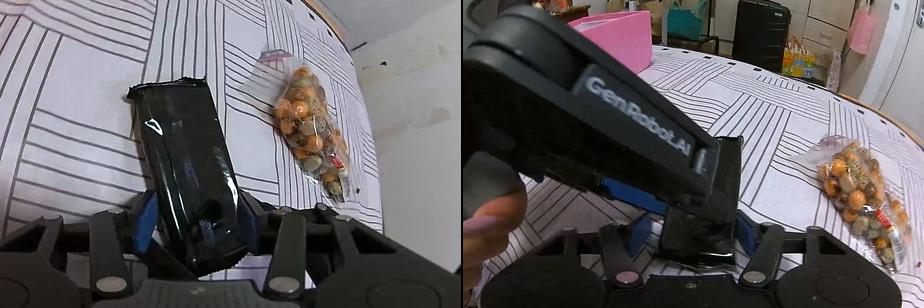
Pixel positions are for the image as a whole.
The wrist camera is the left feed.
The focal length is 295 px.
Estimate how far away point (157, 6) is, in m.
0.222
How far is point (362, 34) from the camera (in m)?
1.443
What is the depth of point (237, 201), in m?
0.159
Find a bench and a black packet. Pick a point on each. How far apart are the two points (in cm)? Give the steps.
Bench: pixel (74, 45), depth ≈ 16.7 cm
Black packet: pixel (189, 163), depth ≈ 15.8 cm
Offset in the image plane ≈ 10.1 cm
Depth offset = 16.7 - 15.8 = 0.9 cm
Straight-line distance = √(offset in the image plane² + depth offset²) = √(10.1² + 0.9²) = 10.1 cm
